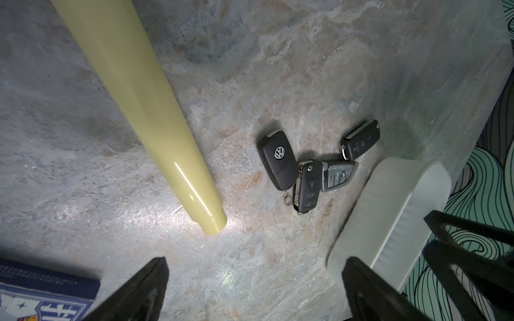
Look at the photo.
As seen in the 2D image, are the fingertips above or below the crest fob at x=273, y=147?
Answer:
The fingertips appear below the crest fob at x=273, y=147 in the 2D image.
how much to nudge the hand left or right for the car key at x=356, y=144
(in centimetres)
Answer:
Best guess: 13.6 centimetres right.
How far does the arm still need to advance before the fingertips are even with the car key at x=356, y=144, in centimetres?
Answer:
Around 16.2 centimetres forward.
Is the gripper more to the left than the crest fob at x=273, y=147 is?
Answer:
Yes.
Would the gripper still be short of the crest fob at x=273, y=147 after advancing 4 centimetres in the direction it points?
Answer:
Yes.
